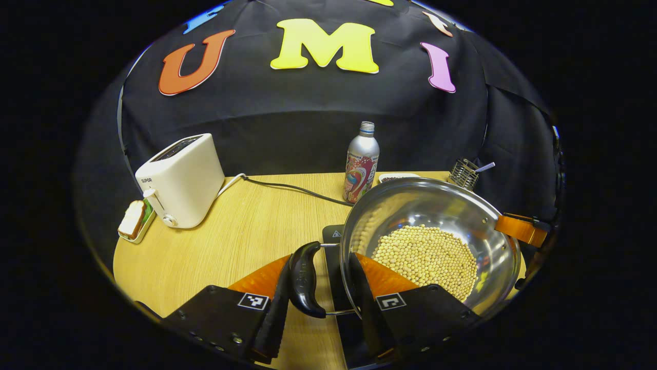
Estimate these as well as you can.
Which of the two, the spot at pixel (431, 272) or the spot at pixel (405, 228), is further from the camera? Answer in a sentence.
The spot at pixel (405, 228), it's more distant.
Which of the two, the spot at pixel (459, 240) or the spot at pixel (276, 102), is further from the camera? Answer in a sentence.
The spot at pixel (276, 102), it's more distant.
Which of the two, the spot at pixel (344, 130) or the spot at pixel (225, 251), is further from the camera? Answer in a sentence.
The spot at pixel (344, 130), it's more distant.
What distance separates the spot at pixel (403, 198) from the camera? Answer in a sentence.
It's about 21.2 cm away.
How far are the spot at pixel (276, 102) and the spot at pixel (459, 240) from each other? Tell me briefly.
approx 57.3 cm
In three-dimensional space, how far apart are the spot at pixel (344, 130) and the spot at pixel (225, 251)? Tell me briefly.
Roughly 49.2 cm in a straight line.
